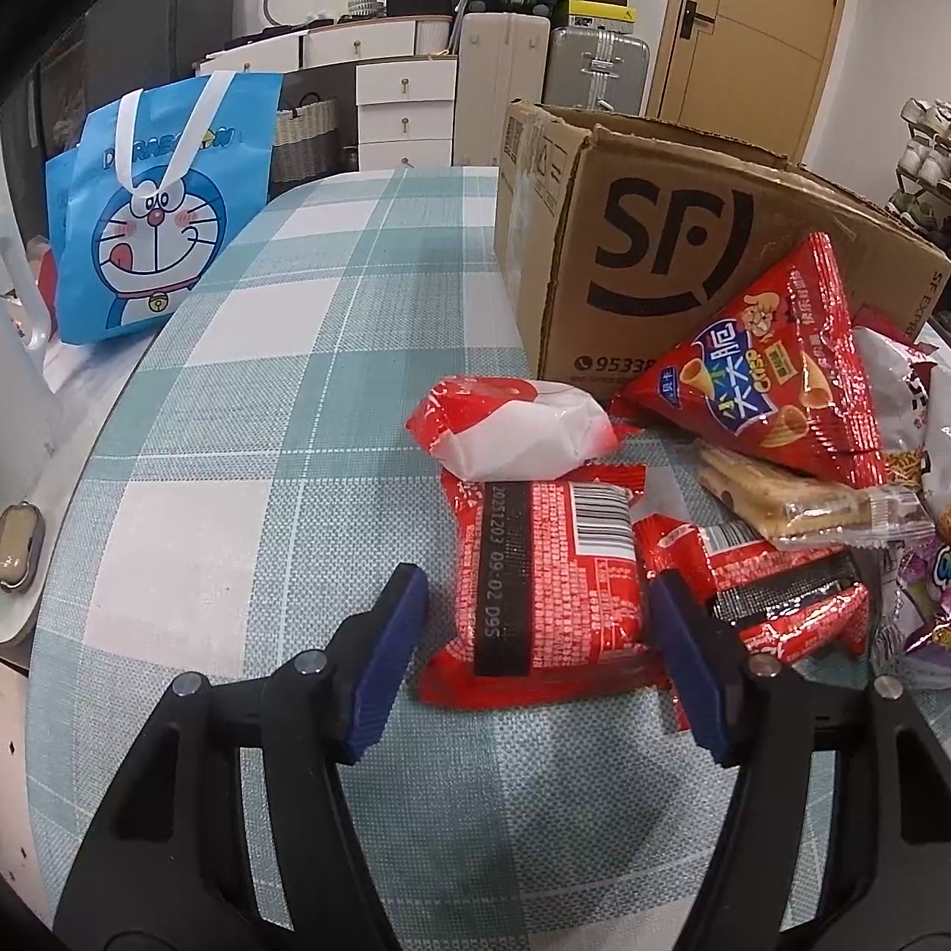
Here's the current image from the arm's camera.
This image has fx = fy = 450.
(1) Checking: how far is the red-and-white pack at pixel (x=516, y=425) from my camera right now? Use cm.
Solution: approx. 14.2 centimeters
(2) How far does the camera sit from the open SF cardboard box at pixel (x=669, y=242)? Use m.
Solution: approx. 0.148 meters
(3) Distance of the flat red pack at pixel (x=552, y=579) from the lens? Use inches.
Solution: approx. 4.8 inches
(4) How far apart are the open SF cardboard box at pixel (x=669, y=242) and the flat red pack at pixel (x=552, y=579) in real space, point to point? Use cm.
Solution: approx. 12.5 centimeters
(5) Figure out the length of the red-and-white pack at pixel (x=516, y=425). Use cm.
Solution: approx. 7.1 centimeters
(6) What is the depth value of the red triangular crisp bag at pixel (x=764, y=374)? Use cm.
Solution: approx. 15.1 centimeters
